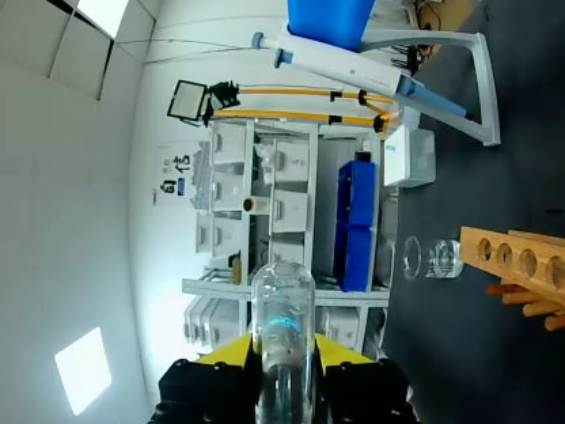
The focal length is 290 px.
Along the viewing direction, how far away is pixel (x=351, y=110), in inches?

about 87.8 inches

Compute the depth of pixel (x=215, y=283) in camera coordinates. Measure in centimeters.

about 189.0 centimeters

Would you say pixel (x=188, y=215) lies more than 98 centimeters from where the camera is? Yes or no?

yes

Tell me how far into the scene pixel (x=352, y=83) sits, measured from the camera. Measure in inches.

about 9.7 inches

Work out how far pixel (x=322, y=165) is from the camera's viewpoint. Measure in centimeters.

about 234.3 centimeters

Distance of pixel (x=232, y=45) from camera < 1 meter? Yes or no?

no

